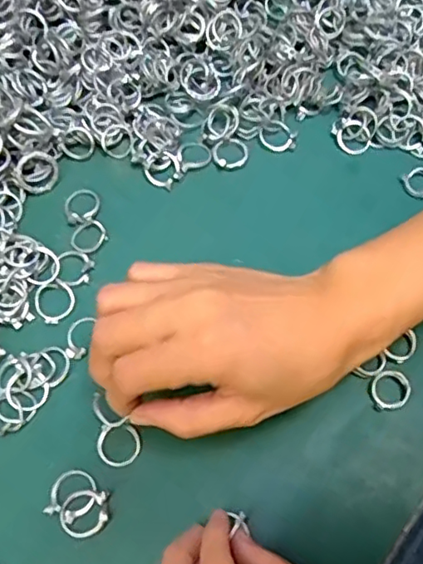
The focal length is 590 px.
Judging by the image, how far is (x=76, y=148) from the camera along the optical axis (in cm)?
37.6

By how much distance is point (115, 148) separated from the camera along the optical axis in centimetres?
37.8

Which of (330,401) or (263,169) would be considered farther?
(263,169)

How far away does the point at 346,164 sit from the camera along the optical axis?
375 mm

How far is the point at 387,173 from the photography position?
0.368 meters

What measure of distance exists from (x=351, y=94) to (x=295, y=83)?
0.038 m

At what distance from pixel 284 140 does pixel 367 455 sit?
200 millimetres

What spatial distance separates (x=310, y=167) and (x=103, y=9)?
17.9 centimetres

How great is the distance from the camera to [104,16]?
1.349 feet

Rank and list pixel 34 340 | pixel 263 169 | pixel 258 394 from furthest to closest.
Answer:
pixel 263 169 → pixel 34 340 → pixel 258 394

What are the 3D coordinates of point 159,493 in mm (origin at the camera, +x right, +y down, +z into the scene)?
(-26, 105, 291)

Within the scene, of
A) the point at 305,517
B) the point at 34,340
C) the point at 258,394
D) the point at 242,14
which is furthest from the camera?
the point at 242,14

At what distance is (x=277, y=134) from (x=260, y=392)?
7.66 inches

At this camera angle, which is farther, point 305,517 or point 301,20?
point 301,20

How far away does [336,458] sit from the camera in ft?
0.963

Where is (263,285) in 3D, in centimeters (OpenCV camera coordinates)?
(2.4, 0.2, 26.4)

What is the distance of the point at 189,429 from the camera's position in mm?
261

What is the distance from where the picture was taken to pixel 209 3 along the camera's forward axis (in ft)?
1.328

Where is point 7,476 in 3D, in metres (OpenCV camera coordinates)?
(-0.102, 0.097, 0.297)

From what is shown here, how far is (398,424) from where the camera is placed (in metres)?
0.302

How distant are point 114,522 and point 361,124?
0.275 m

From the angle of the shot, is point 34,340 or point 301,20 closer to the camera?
point 34,340

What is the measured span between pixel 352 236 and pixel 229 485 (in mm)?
162
